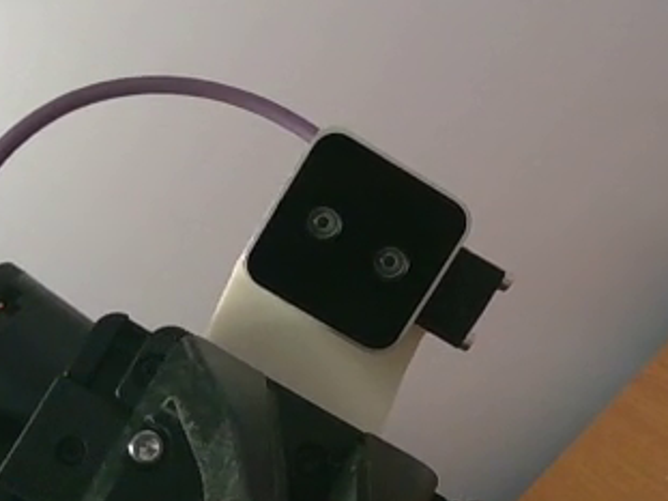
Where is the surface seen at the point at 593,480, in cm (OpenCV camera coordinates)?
(19.8, 17.5, 63.5)

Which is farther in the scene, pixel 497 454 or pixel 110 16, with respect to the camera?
pixel 497 454

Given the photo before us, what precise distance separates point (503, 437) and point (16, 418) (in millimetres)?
573

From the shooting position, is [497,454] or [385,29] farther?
[497,454]

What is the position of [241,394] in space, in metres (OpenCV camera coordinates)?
(-0.017, 0.026, 0.154)

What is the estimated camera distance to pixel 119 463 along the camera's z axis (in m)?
0.17

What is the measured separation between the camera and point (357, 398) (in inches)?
7.99

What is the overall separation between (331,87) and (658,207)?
0.31 metres

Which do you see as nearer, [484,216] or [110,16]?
[110,16]

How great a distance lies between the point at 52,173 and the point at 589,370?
49.0 centimetres

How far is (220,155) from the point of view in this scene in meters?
0.69

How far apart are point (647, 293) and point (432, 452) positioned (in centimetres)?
23.8

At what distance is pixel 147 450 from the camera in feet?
0.55

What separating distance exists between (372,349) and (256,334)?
0.03 meters

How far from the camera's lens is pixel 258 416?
149 millimetres

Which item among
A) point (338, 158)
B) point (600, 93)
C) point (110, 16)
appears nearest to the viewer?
point (338, 158)

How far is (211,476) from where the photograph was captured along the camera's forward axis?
133mm

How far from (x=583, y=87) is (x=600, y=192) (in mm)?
93

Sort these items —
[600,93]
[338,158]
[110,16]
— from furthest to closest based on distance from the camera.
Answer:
[600,93], [110,16], [338,158]

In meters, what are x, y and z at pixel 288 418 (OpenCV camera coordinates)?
(-0.010, 0.037, 0.184)

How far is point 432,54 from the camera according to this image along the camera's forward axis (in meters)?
0.70

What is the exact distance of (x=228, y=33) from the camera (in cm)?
68.4

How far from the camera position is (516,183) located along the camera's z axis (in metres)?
0.72
